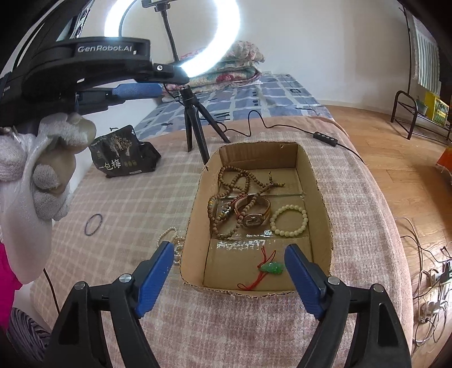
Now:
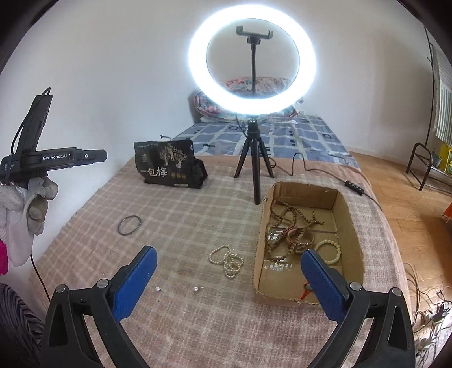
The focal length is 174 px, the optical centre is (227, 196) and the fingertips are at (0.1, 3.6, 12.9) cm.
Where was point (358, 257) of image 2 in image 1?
[325, 225]
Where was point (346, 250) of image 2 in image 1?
[312, 215]
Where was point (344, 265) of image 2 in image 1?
[312, 236]
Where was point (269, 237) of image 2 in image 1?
[215, 211]
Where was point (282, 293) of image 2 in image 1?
[232, 280]
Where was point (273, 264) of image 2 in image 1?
[220, 243]
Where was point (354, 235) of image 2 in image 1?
[319, 195]
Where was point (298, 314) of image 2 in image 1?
[254, 302]
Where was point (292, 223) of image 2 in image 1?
[243, 191]
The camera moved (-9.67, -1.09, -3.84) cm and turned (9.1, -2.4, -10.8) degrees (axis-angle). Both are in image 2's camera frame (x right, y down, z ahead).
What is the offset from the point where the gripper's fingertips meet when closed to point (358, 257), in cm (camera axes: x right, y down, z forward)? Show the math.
In image 1: (325, 225)
Lens distortion: too large to triangulate
Estimated depth ≈ 21.1 cm
Right of the camera ≈ 21.4 cm
Down from the camera ≈ 9.9 cm
Offset = (right, down, depth) - fingertips = (21.4, 9.9, 21.1) - (0.1, 3.6, 12.9) = (21.3, 6.3, 8.2) cm
Would the fingertips close on that exact spot? no
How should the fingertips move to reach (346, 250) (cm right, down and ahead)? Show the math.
In image 1: (312, 215)
Lens distortion: too large to triangulate
Estimated depth ≈ 25.8 cm
Right of the camera ≈ 22.1 cm
Down from the camera ≈ 9.9 cm
Offset = (right, down, depth) - fingertips = (22.1, 9.9, 25.8) - (0.1, 3.6, 12.9) = (22.0, 6.3, 12.9) cm
Would the fingertips close on that exact spot? no
